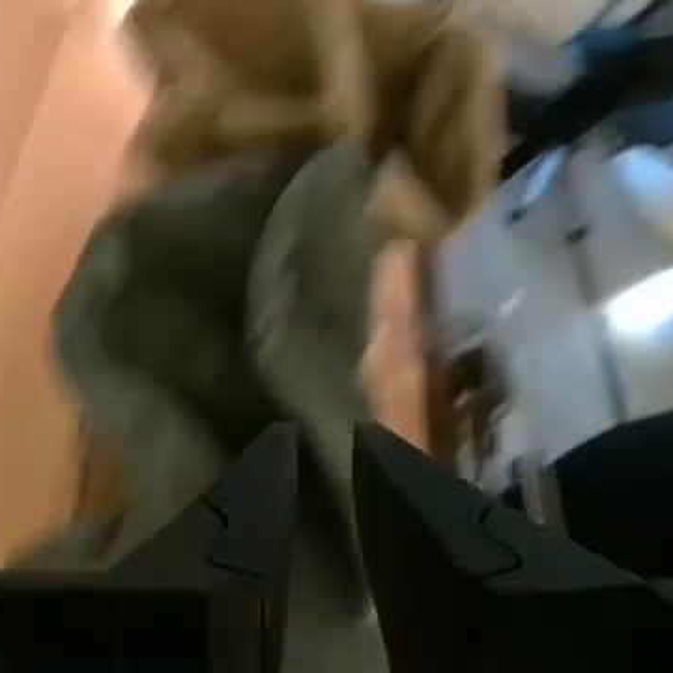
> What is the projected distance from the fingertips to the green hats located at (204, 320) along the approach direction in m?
0.107 m
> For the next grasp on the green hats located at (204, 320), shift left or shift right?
Left
